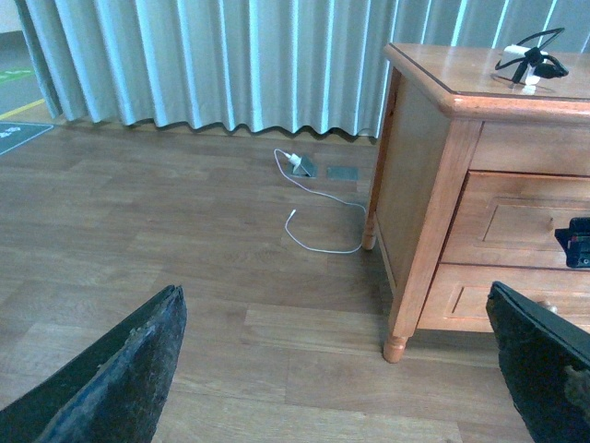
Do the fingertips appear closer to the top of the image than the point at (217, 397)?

yes

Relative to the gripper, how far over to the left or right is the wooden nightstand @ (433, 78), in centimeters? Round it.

17 centimeters to the right

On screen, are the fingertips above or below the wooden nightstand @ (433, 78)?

below

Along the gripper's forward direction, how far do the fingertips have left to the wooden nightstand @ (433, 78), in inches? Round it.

16 inches

